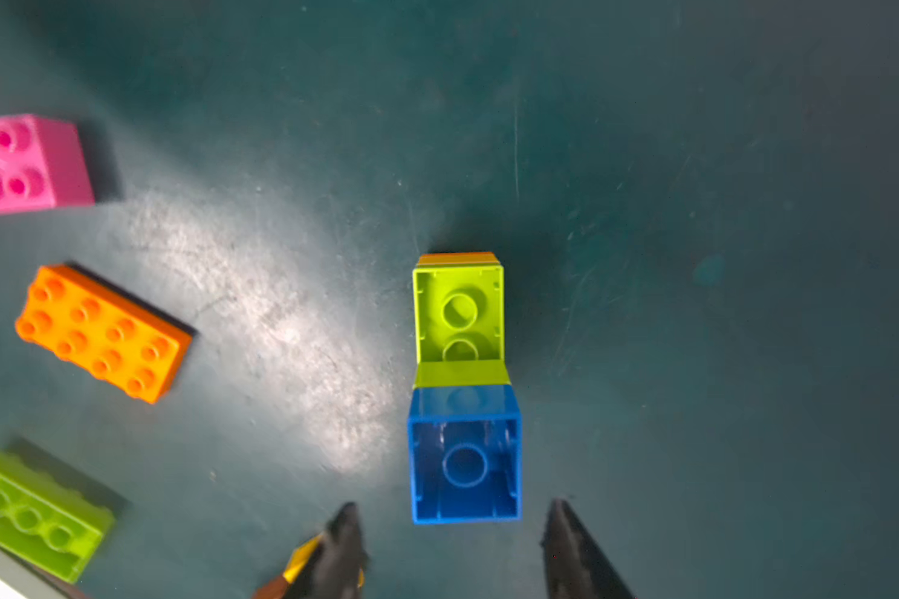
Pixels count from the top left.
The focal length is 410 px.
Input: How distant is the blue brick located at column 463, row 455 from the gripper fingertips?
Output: Around 3.1 centimeters, I'd say.
